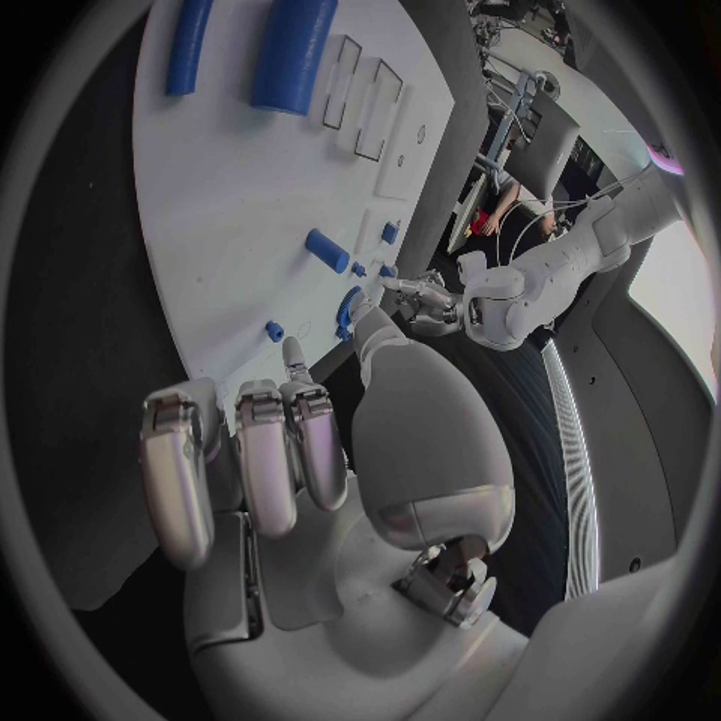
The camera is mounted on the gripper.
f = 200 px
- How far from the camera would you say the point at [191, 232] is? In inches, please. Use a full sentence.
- From the lens, the point at [191, 232] is about 3 in away.
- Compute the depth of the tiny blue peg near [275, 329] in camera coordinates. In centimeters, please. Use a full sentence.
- The camera sees the tiny blue peg near [275, 329] at a depth of 17 cm.
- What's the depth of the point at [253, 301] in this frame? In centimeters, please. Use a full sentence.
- The point at [253, 301] sits 14 cm from the camera.
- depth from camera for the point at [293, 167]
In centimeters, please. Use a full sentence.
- Seen from the camera, the point at [293, 167] lies at a depth of 11 cm.
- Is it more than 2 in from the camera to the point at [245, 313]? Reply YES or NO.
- YES
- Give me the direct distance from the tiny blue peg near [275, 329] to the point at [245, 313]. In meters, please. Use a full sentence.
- A straight line from the tiny blue peg near [275, 329] to the point at [245, 313] would be 0.03 m long.
